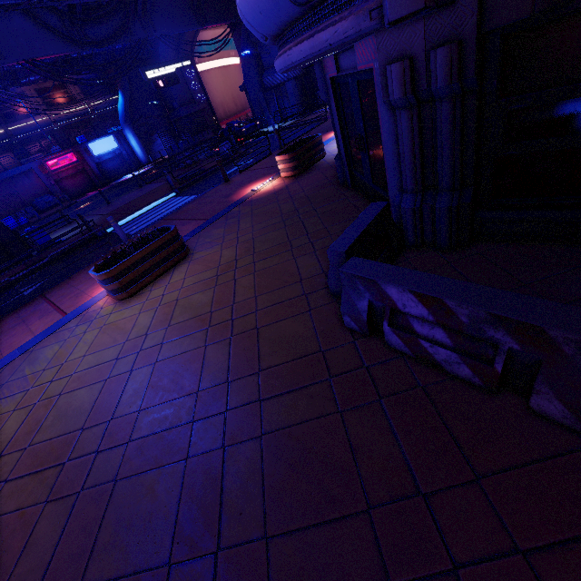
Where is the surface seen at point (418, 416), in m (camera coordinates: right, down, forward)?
(1.23, 1.21, 2.79)

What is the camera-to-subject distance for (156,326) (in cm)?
561

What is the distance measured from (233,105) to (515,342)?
5343 centimetres

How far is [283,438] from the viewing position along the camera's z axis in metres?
3.04

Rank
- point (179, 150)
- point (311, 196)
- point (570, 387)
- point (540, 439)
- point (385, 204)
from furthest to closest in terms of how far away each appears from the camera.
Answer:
point (179, 150) → point (311, 196) → point (385, 204) → point (540, 439) → point (570, 387)

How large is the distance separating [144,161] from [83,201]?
40.6ft

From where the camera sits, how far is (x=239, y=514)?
8.59 feet

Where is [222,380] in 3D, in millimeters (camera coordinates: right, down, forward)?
(-921, 1230, 3955)

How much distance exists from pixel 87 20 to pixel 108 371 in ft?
80.0

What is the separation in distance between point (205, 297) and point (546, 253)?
219 inches

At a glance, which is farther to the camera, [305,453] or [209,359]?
[209,359]

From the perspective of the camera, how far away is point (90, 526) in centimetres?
296

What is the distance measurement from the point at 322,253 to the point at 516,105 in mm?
3430

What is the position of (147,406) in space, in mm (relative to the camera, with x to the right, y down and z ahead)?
(-1982, 1605, 4027)

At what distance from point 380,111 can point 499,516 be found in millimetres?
5009

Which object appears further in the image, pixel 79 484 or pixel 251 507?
pixel 79 484

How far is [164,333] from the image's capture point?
5324 mm

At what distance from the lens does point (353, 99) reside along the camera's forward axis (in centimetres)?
575

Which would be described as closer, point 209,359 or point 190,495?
point 190,495

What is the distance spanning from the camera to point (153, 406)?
13.1 ft

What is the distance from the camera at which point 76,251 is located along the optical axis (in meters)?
13.5

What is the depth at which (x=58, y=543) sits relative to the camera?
293 cm

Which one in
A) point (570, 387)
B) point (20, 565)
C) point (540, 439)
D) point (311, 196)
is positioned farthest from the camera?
point (311, 196)
